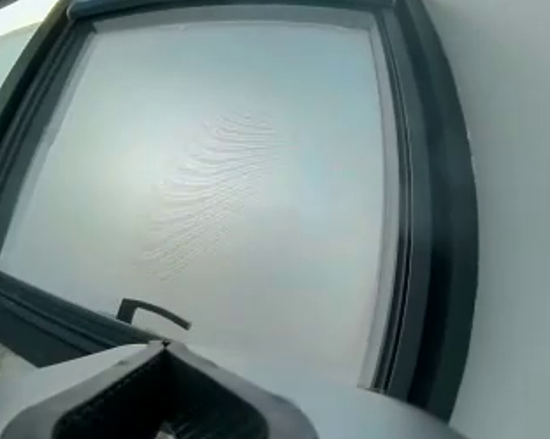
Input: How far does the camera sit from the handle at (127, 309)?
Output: 35.8 cm
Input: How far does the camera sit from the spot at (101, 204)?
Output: 43.0 cm
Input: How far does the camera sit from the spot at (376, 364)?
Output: 36.5 cm
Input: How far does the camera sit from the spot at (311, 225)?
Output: 45.9 cm
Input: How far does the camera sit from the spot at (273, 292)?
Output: 42.3 cm
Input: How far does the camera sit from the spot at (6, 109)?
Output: 36.2 cm
